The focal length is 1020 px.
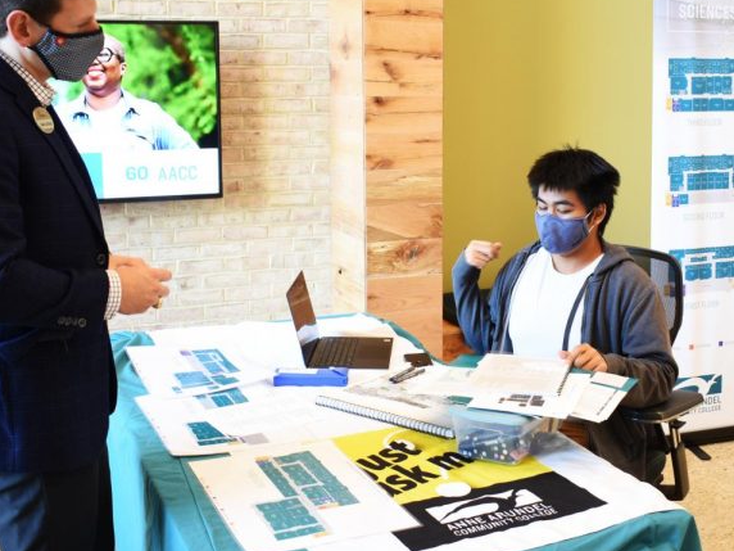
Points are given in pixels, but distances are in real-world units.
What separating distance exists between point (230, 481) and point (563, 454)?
0.66 m

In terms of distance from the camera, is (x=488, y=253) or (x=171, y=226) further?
(x=171, y=226)

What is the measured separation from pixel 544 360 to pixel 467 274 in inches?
26.4

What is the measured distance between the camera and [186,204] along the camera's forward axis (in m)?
4.48

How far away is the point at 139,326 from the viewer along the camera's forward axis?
4.47 metres

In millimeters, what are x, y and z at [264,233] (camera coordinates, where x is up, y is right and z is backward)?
(192, -463, -4632)

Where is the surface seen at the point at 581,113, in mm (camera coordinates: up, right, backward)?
(781, 1039, -4969)

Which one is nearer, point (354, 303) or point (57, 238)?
point (57, 238)

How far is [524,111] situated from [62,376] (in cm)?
342

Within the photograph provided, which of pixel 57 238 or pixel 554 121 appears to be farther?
pixel 554 121

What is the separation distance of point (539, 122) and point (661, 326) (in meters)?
2.45

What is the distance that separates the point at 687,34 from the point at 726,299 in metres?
1.12

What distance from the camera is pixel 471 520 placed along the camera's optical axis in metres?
1.76

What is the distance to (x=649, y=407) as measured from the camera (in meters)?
2.49

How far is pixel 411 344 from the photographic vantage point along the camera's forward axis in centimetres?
292

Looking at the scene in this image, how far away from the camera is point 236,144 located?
4.53m

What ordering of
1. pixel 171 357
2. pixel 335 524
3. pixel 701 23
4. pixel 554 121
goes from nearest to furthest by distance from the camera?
pixel 335 524, pixel 171 357, pixel 701 23, pixel 554 121

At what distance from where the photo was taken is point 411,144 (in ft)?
13.9

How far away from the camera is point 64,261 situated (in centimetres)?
188

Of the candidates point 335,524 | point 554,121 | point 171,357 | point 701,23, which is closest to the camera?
point 335,524

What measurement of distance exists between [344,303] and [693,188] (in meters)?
1.56

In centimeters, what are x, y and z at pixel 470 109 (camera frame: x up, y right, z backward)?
(77, 48, -478)

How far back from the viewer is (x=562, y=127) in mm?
4951
